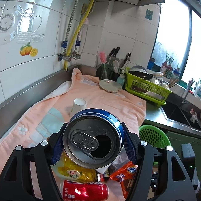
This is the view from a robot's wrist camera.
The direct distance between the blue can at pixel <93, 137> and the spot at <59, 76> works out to 0.53 m.
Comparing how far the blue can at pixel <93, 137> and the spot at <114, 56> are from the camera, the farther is the spot at <114, 56>.
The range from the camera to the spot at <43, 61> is 0.36 m.
